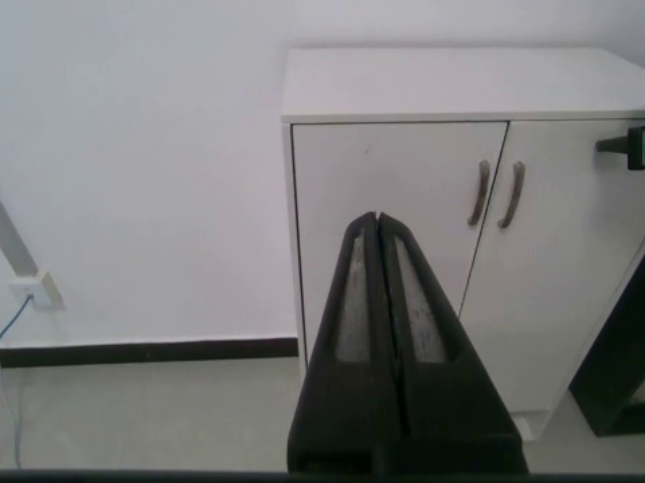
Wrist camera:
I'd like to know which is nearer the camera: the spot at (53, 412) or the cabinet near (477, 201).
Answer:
The cabinet near (477, 201).
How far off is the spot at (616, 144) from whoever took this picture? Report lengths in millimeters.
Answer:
403 millimetres.
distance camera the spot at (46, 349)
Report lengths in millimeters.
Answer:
909 millimetres.
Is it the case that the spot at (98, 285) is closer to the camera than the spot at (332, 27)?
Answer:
No.
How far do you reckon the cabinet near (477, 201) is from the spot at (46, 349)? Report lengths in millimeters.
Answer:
887 millimetres.
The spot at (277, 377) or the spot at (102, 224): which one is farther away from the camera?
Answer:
The spot at (277, 377).
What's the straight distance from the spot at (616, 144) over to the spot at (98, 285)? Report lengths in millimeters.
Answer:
814 millimetres.
